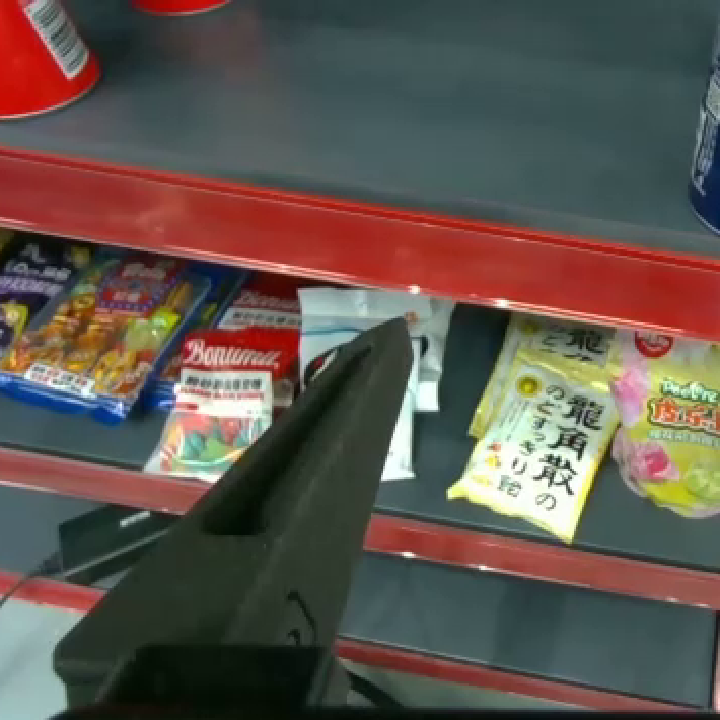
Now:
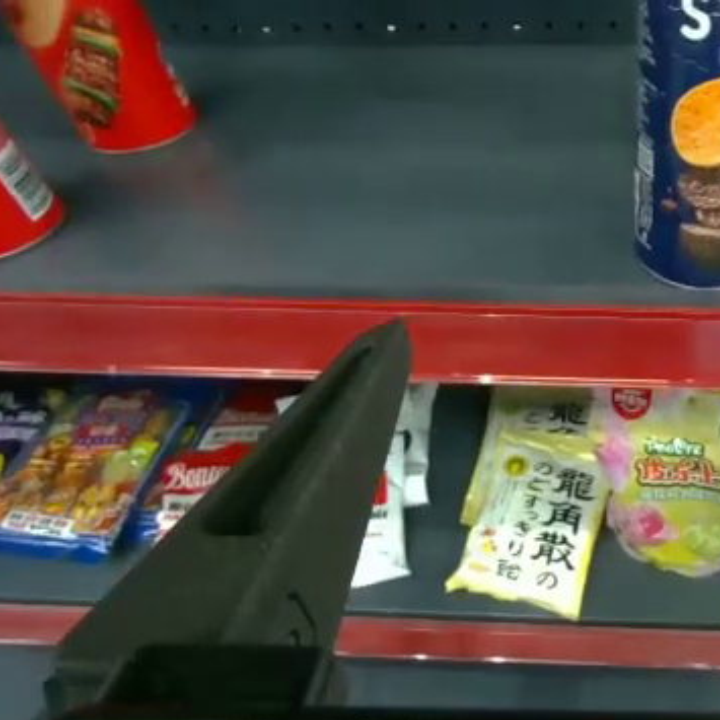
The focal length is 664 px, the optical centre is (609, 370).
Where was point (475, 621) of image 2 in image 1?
[470, 530]
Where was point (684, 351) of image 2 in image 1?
[715, 305]
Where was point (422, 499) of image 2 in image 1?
[433, 407]
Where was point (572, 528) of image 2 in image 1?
[577, 454]
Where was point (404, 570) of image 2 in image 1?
[408, 473]
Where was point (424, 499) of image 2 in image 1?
[435, 407]
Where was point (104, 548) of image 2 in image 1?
[121, 412]
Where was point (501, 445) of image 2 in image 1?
[517, 363]
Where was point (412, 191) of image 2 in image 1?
[462, 98]
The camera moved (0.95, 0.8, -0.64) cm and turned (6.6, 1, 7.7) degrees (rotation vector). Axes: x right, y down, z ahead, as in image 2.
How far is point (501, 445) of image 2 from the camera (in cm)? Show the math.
Match in image 1: (517, 363)
Lens distortion: small
With the camera's turn undone = (517, 363) rotated by (-6.6, -1, -7.7) degrees = (510, 453)
Disparity in x = 510 − 501 = 9 px, too small to triangulate
Depth ≈ 72.9 cm
